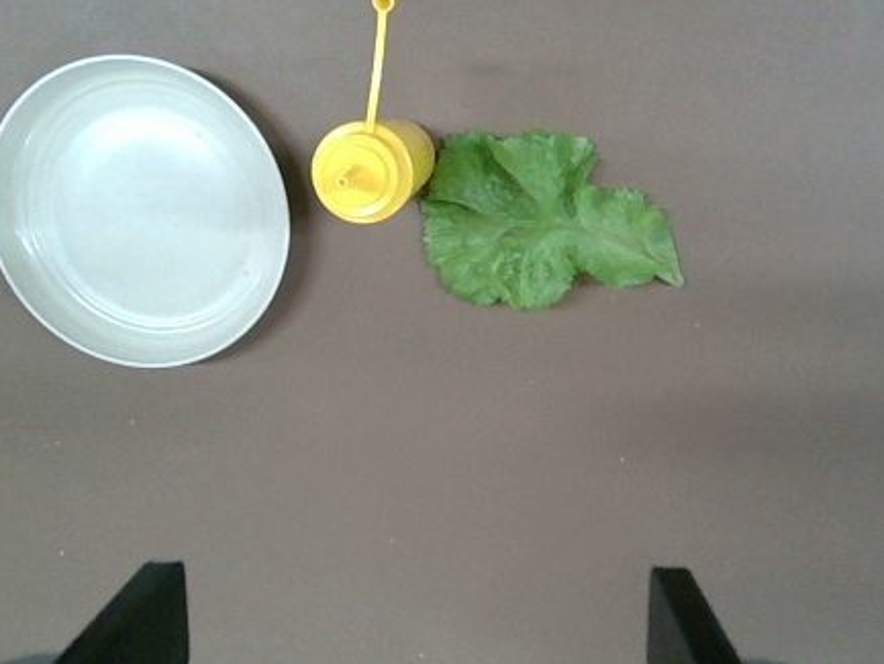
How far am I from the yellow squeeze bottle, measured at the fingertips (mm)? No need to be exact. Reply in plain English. The yellow squeeze bottle is 228 mm away.
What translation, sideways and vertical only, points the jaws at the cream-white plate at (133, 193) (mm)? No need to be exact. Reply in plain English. Adjust 209 mm to the left and 87 mm up.
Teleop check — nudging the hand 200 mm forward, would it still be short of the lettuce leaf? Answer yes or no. Yes
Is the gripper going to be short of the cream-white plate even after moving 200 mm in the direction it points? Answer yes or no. Yes
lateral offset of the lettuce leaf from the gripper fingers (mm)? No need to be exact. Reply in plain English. 41 mm to the right, more or less.
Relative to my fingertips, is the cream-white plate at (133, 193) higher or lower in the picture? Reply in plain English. The cream-white plate at (133, 193) is higher in the picture.
